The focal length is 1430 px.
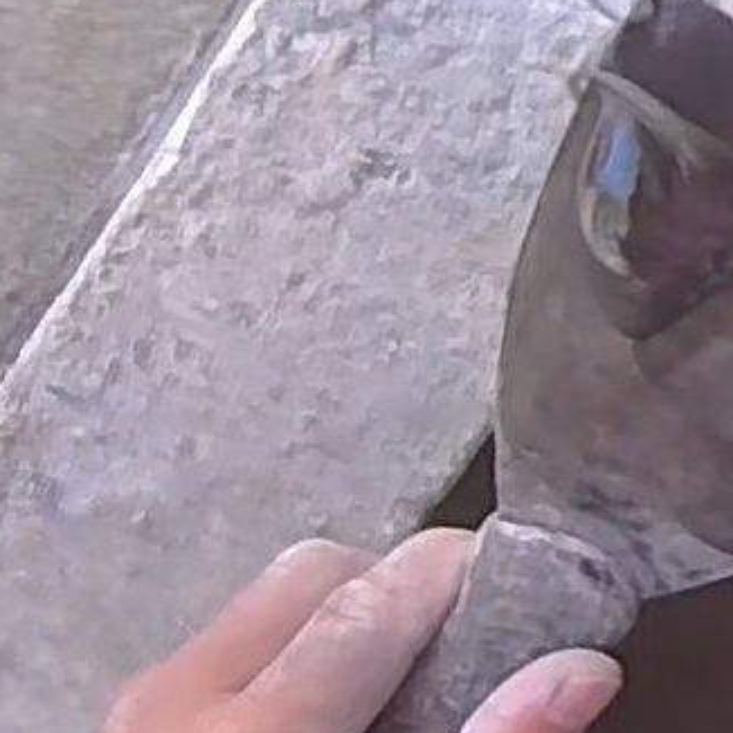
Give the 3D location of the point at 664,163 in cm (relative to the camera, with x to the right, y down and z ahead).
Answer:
(4.5, -3.1, 22.6)

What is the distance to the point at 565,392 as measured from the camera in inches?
10.01

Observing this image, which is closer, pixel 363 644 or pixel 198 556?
pixel 363 644

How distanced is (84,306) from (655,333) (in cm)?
16.1

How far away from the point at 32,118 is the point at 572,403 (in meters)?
0.341

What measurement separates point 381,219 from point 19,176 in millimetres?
218

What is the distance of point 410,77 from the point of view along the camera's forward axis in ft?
1.184

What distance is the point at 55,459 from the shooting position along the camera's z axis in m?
0.354

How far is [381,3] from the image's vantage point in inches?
14.14

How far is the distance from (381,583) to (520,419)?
44 millimetres

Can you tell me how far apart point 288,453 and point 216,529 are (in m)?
0.027

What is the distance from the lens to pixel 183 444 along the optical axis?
0.359 metres

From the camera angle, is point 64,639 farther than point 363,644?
Yes

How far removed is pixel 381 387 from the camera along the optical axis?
1.200 feet

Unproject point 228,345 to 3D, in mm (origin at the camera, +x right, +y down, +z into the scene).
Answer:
(-35, -5, 358)

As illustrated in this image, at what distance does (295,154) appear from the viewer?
35.9 cm

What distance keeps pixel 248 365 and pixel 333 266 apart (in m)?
0.033

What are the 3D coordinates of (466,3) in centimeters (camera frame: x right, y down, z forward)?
(2.4, -8.8, 36.1)

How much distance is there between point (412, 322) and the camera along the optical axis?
0.366m

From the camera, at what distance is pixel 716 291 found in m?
0.235
